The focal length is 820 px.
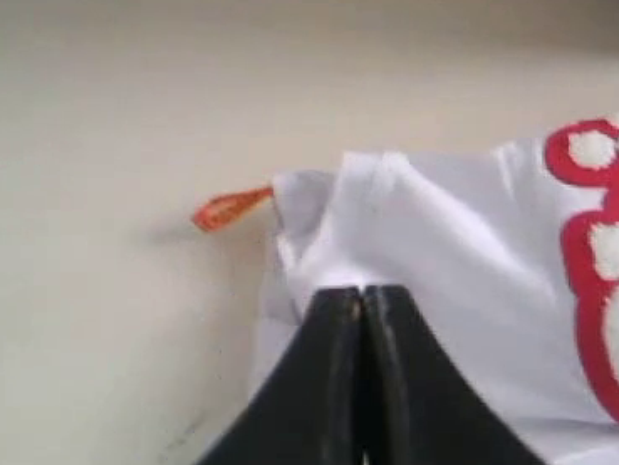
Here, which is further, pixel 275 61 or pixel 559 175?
pixel 275 61

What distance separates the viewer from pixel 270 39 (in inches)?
20.52

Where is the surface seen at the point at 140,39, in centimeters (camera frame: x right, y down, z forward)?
(-11.3, -12.9, 54.8)

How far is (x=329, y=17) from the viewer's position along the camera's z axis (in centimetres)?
52.3

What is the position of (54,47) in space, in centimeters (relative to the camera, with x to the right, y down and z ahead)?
(-17.2, -12.5, 55.9)

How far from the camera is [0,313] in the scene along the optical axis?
424 millimetres

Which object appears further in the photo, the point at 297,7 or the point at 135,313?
the point at 297,7

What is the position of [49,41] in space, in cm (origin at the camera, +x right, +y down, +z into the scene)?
(-17.8, -13.1, 56.6)

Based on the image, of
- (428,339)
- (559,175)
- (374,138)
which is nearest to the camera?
(428,339)

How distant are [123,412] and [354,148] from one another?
0.574ft

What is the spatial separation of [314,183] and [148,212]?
0.090 metres

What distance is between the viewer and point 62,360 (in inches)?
15.72

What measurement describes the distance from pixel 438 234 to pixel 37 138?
10.60 inches

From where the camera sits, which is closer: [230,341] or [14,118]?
[230,341]

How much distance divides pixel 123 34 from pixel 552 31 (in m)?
0.282

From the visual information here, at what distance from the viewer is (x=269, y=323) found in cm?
38.9

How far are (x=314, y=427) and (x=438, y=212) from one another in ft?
0.931

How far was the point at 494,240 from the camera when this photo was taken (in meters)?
0.346

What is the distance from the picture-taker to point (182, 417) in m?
0.369

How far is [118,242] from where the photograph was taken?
17.24 inches

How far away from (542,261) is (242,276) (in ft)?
0.486

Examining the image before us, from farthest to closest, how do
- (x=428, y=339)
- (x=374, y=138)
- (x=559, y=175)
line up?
(x=374, y=138), (x=559, y=175), (x=428, y=339)

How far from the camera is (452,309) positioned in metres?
0.350
